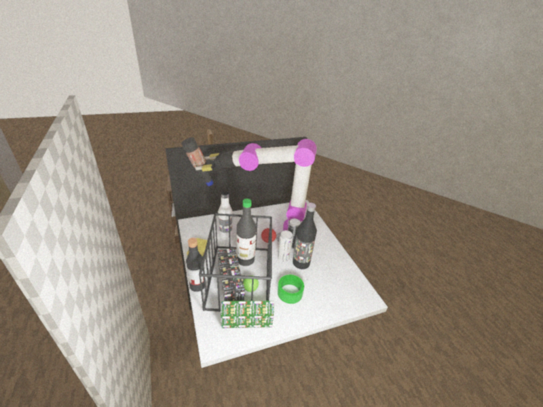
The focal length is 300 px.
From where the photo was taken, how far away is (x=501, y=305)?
226.6 centimetres

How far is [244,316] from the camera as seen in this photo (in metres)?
0.973

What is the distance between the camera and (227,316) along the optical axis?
0.967 meters

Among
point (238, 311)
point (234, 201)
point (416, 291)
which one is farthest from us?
point (416, 291)

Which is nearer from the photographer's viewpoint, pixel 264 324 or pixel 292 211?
pixel 264 324

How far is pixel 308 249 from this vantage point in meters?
1.175

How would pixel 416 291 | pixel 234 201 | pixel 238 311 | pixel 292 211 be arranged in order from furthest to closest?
1. pixel 416 291
2. pixel 234 201
3. pixel 292 211
4. pixel 238 311

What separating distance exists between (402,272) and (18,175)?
105.36 inches

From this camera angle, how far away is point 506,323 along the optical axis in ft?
7.031

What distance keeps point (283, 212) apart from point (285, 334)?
0.667 metres

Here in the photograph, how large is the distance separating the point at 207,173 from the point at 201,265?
52.0 cm

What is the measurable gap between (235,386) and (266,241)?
3.120ft

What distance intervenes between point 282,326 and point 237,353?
0.570ft

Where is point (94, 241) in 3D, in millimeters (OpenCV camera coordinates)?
(-579, 125, 986)

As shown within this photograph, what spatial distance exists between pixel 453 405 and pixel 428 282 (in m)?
0.908

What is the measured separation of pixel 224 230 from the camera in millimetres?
1321

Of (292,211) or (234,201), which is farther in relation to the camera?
(234,201)

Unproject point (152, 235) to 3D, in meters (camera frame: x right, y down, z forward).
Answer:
(-1.036, 0.280, 2.621)

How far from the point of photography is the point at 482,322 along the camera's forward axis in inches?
84.02

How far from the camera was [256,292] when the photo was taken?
113.5 centimetres

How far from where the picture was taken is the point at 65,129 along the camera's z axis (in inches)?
33.94

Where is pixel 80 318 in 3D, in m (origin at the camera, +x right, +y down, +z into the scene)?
(-0.479, 0.289, 0.756)

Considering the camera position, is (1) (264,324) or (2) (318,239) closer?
(1) (264,324)
